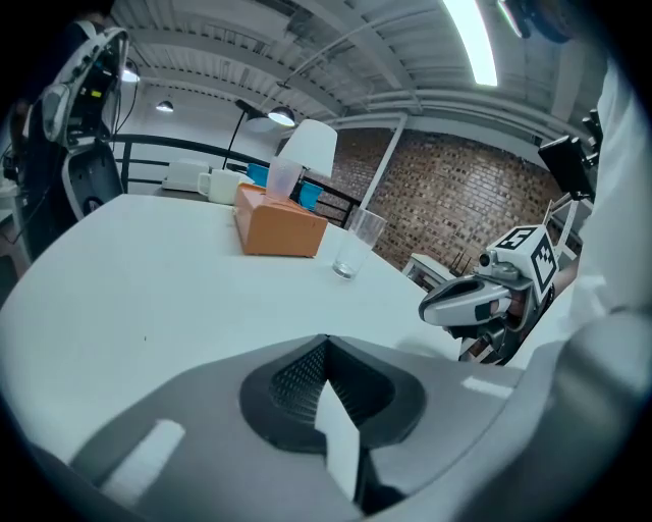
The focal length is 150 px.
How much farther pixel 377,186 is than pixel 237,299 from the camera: 2.12 m.
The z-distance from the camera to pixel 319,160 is 0.48 m.
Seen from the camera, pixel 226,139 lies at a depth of 3.19 m.
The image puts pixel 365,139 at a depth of 2.48 m.
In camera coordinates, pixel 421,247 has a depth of 1.79 m.
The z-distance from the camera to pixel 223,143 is 3.20 m.
